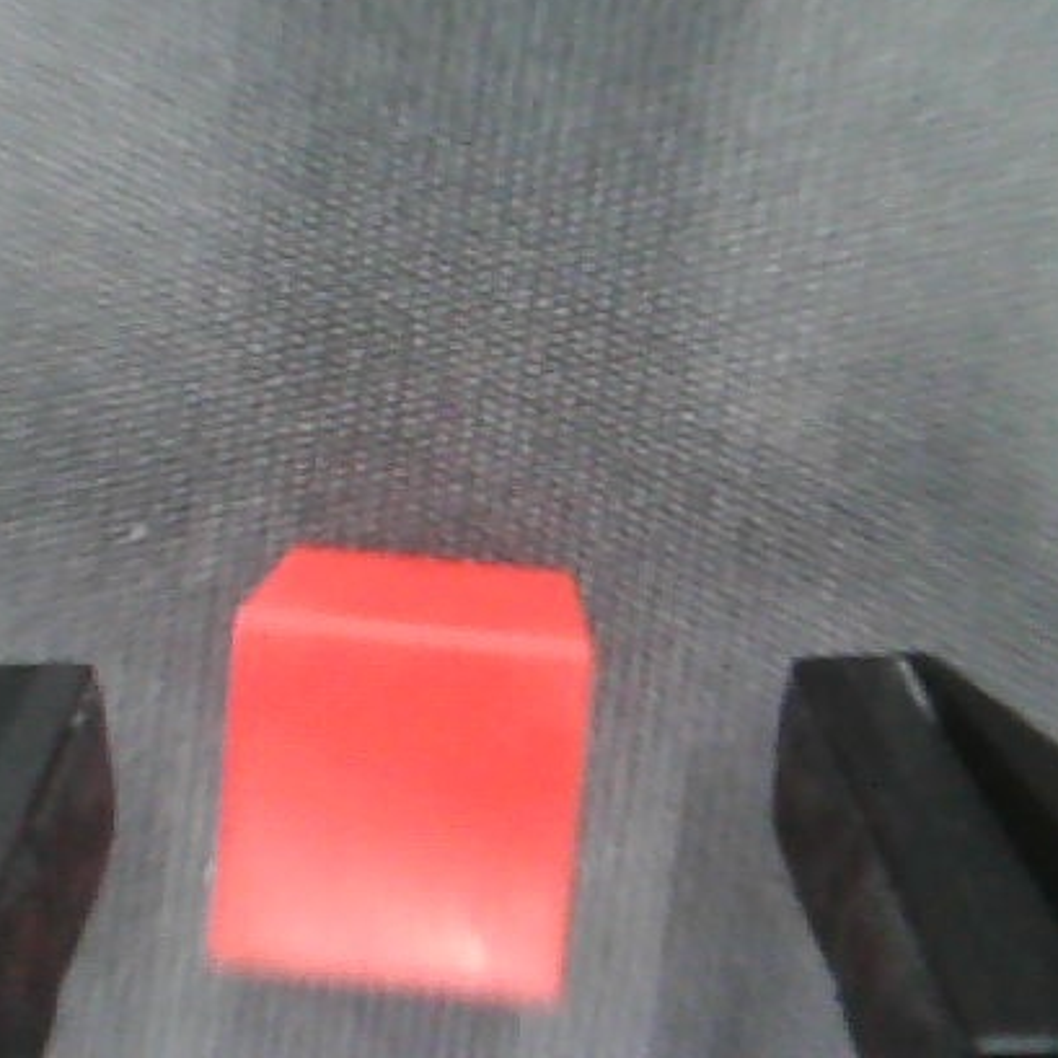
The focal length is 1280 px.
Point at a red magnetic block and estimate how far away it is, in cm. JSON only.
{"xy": [410, 694], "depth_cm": 11.5}
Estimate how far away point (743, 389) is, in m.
0.148
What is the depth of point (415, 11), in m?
0.147
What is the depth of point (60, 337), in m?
0.150
